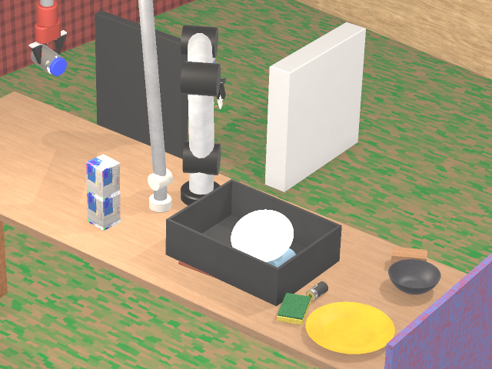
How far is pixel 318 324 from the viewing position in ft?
14.096

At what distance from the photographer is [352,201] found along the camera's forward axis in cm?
638.2

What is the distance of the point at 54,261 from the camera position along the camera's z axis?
19.514 ft

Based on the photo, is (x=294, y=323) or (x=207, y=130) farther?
(x=207, y=130)

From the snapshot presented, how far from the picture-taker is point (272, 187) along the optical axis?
645.8cm

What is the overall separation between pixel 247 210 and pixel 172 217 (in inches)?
11.39

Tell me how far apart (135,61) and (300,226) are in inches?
53.26

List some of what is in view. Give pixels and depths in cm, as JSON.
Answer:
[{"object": "sponge", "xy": [294, 308], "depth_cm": 433.1}, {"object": "bowl", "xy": [413, 276], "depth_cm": 451.1}]

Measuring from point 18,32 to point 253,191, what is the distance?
284.6 centimetres

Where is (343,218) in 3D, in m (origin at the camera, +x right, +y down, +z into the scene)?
(0.382, 0.135, 6.269)

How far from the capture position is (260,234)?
4502 mm

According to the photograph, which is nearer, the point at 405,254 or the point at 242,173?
the point at 405,254

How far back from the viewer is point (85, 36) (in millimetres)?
7559

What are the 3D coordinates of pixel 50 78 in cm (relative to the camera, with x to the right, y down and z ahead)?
(-89.0, -48.4, 725.1)

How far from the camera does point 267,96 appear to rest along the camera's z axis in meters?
7.152

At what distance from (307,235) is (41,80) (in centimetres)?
290.7

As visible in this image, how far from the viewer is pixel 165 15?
25.821 ft
